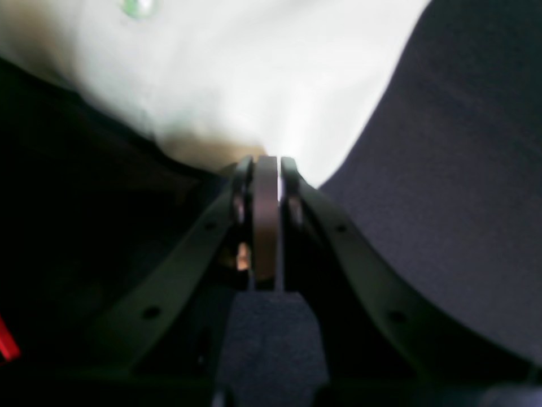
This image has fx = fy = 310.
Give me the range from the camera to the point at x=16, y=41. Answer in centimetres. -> About 12.8 cm
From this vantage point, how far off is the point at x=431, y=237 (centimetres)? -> About 18.5 cm
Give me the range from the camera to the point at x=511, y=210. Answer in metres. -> About 0.189 m
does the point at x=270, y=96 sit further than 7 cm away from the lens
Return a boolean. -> True
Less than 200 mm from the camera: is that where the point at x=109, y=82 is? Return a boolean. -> True
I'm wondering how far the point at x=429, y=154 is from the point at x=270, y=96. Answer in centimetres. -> About 10.4 cm
